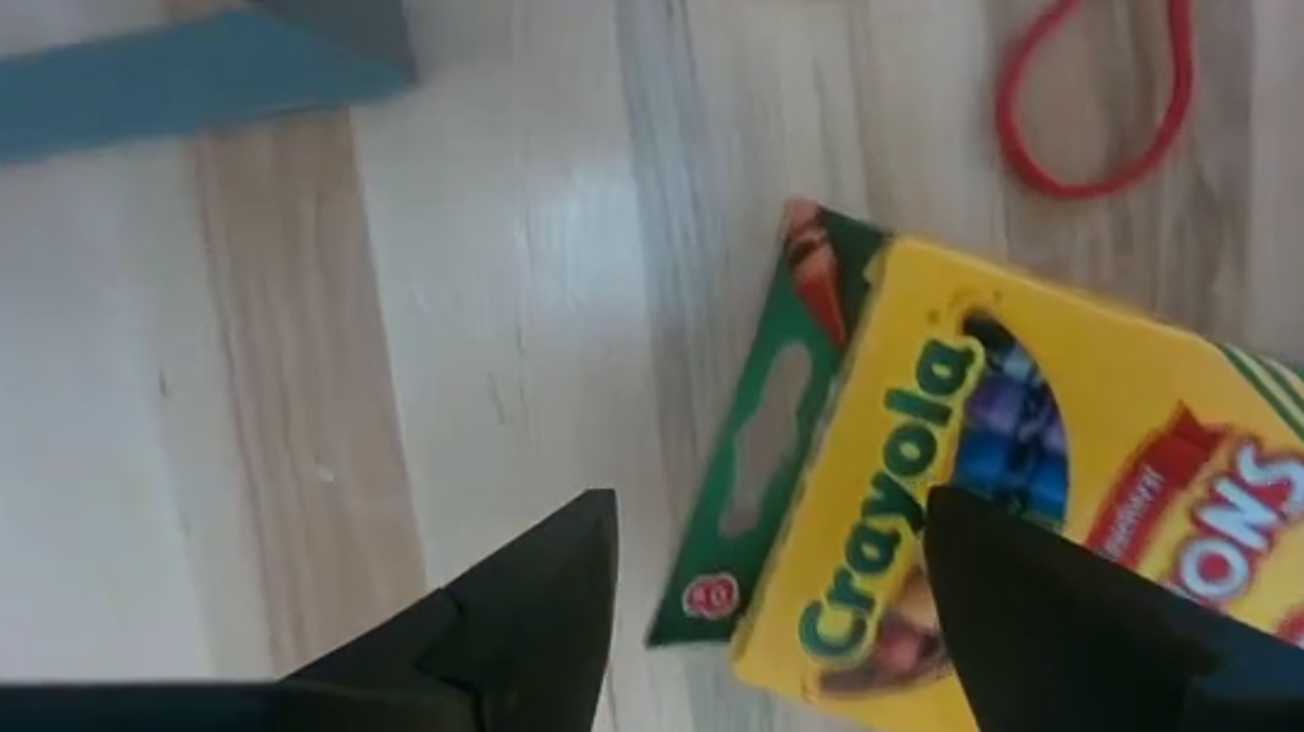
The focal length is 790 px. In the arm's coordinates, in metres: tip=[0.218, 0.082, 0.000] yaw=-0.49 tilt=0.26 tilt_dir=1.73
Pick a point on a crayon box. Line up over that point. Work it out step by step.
Crayon box: pixel (1246, 475)
Going straight down, the gripper lands at: (783, 509)
Error right in the image: about 0.063 m
Error up in the image: about 0.007 m
Image right, in the arm's axes = (cos(yaw), sin(yaw)) = (cos(-0.49), sin(-0.49)) = (0.882, -0.471)
Image up, in the arm's axes = (-sin(yaw), cos(yaw)) = (0.471, 0.882)
Move = error right * image right + error up * image up = 0.063 * (0.882, -0.471) + 0.007 * (0.471, 0.882) = (0.059, -0.023) m
Goal = tip + move = (0.218, 0.082) + (0.059, -0.023) = (0.277, 0.059) m
Distance to move = sqrt(0.059^2 + (-0.023)^2) = 0.063 m
Lined up to begin with (within 0.02 m)? 0.063 >= 0.02, so no
